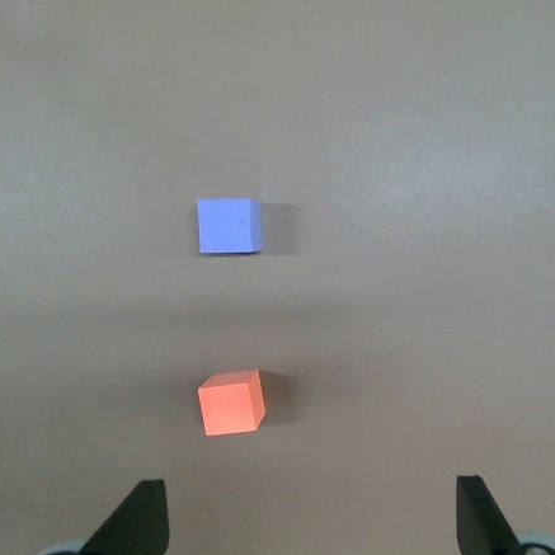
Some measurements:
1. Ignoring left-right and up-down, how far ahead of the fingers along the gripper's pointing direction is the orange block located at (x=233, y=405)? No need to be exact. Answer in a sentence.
The axial distance from the jaws to the orange block located at (x=233, y=405) is 0.41 m.
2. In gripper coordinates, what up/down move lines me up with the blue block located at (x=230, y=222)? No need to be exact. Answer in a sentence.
For the arm to point straight at the blue block located at (x=230, y=222), its up/down shift in the tool frame is 0.11 m up.
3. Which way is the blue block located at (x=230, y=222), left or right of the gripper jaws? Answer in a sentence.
To line up with the blue block located at (x=230, y=222), the gripper must shift left.
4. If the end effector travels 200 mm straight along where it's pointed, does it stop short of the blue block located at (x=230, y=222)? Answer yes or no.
Yes
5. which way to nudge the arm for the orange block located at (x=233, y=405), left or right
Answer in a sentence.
To line up with the orange block located at (x=233, y=405), the gripper must shift left.
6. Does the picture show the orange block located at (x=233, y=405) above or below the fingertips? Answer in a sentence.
In the picture, the orange block located at (x=233, y=405) is above the fingertips.
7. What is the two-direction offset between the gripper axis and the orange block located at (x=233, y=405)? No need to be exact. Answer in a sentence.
The in-plane displacement from the gripper axis to the orange block located at (x=233, y=405) amounts to 0.12 m to the left and 0.11 m down.
